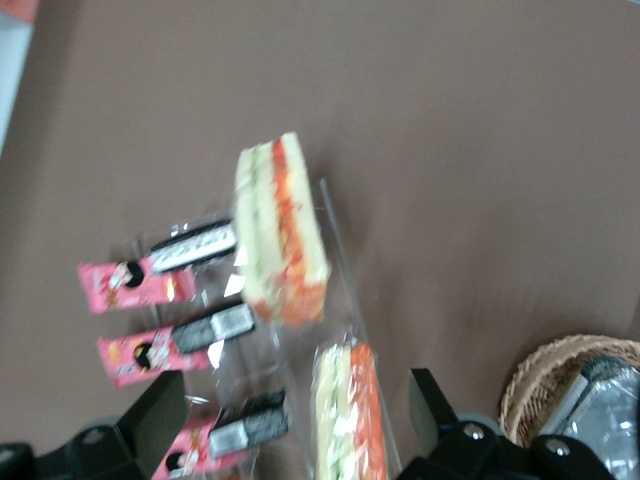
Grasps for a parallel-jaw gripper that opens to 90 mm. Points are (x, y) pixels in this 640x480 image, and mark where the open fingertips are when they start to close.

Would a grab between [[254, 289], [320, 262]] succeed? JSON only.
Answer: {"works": false, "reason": "too_narrow"}

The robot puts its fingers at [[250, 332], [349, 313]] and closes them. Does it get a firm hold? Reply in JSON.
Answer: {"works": false, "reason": "slips"}

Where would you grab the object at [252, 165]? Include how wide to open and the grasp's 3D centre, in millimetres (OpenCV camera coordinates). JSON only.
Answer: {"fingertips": [[224, 238], [332, 219]], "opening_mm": 79, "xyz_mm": [-33, -8, 277]}

